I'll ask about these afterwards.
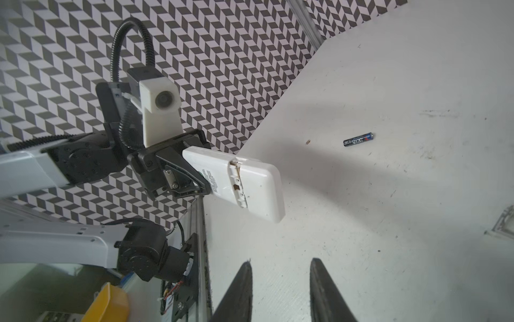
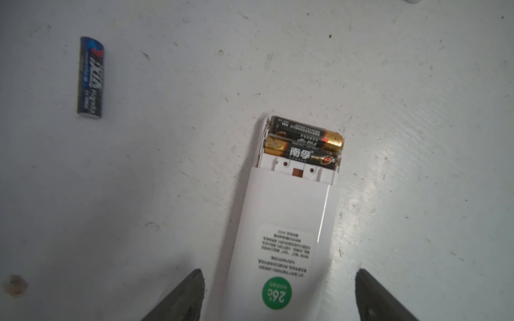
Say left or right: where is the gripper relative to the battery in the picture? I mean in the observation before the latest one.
left
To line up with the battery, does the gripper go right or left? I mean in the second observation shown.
left
